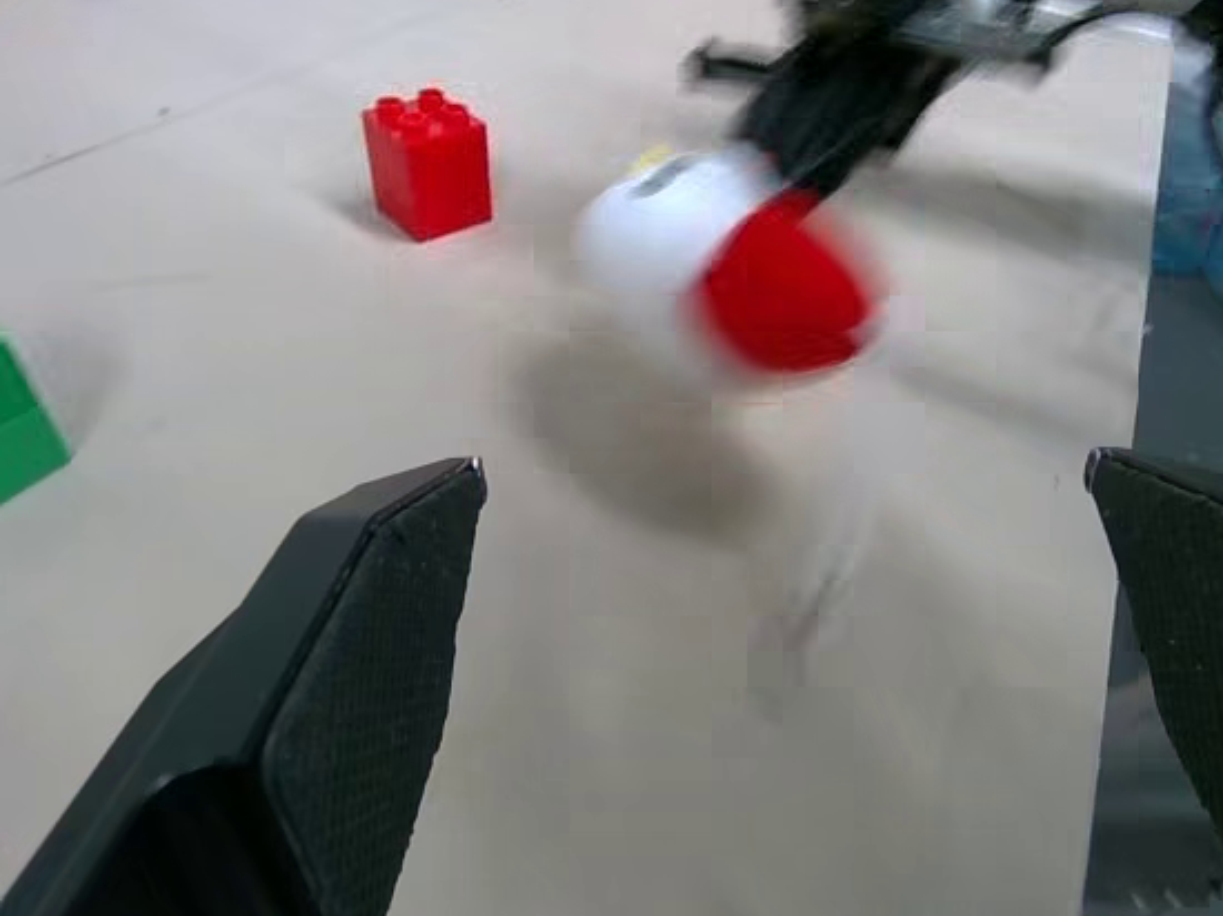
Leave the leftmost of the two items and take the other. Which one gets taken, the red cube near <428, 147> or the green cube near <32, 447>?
the red cube
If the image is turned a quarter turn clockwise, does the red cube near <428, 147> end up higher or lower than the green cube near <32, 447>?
lower
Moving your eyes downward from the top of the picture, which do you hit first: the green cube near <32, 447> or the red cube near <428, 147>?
the red cube
